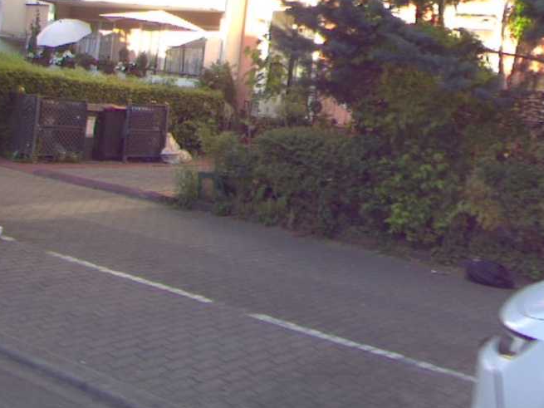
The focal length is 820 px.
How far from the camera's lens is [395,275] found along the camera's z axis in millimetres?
8358

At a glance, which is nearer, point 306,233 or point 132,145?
point 306,233

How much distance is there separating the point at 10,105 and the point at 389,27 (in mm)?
9162

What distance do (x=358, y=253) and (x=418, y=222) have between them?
770 mm

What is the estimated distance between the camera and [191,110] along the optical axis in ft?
60.8

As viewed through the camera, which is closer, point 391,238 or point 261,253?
point 261,253

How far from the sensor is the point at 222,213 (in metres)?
10.9

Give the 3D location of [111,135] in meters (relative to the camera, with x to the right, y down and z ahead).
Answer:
(-3.05, -1.31, 16.24)

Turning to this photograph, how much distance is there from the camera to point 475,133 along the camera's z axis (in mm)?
8679

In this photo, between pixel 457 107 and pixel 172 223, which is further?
pixel 172 223

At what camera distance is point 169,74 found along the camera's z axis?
2039cm

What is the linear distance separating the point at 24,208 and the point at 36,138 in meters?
4.79

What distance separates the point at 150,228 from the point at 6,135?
650cm

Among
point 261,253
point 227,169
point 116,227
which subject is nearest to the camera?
point 261,253

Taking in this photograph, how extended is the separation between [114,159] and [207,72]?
12.7ft

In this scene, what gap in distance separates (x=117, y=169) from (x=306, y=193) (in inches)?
219

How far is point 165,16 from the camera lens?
20.2 metres

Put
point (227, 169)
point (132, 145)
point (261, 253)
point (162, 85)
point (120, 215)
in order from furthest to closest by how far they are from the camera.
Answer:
point (162, 85), point (132, 145), point (227, 169), point (120, 215), point (261, 253)

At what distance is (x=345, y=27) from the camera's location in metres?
8.53

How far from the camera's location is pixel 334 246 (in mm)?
9653

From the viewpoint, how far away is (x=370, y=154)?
941 cm

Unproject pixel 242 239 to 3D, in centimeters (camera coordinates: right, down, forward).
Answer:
(-31, 38, 948)

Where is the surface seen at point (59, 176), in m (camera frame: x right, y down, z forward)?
(-3.24, -0.44, 13.16)
